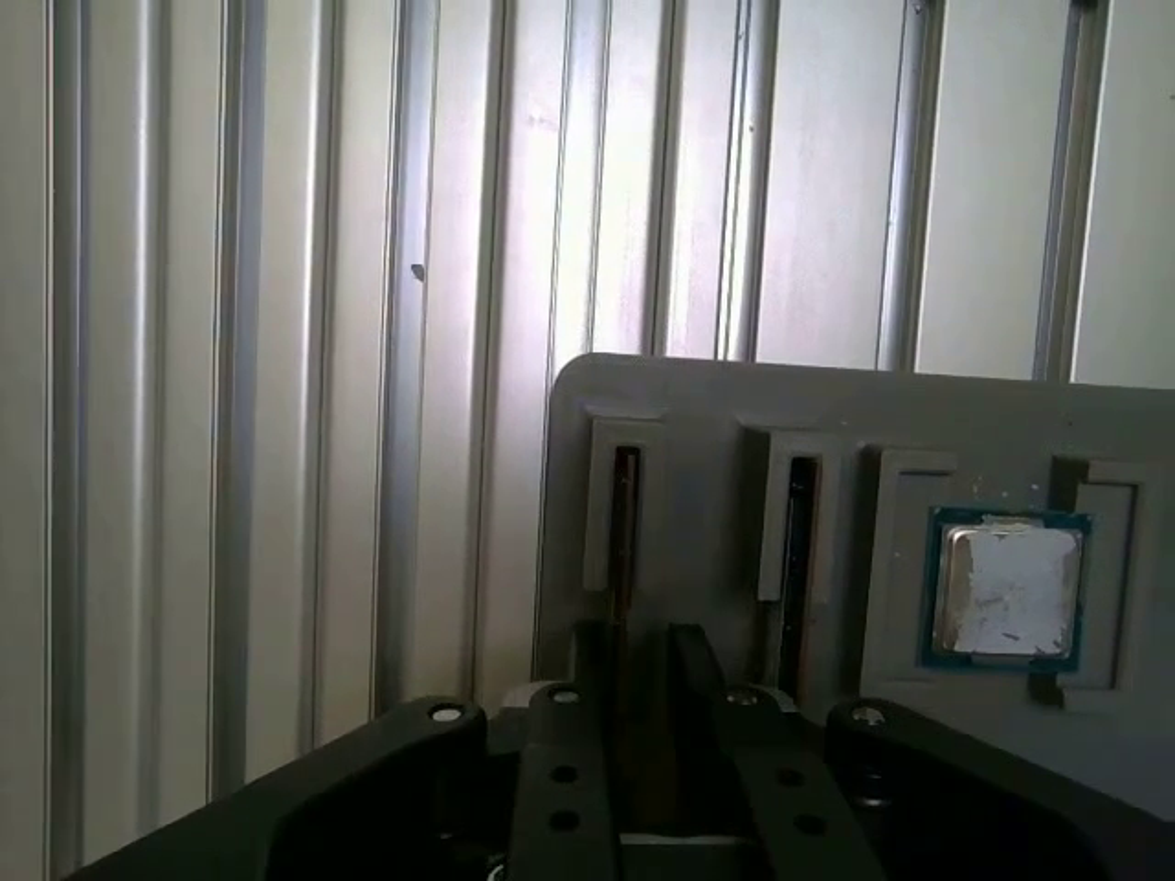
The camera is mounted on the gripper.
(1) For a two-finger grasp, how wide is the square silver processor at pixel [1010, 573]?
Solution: Roughly 1.2 in
